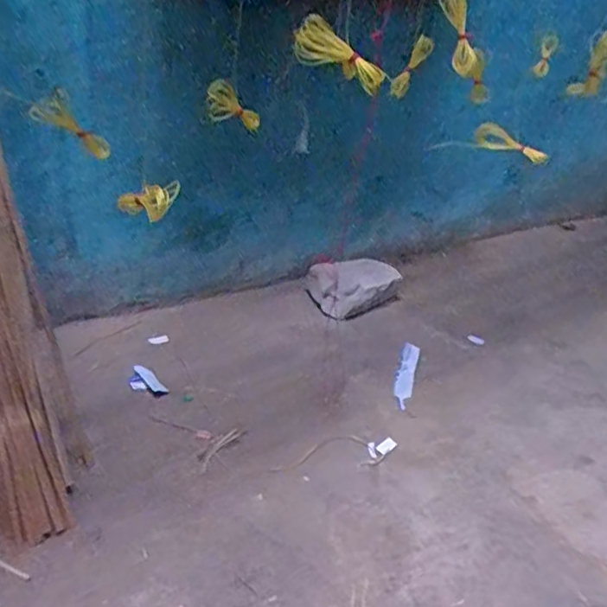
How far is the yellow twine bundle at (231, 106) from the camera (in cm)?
77.8
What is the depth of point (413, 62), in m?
0.912
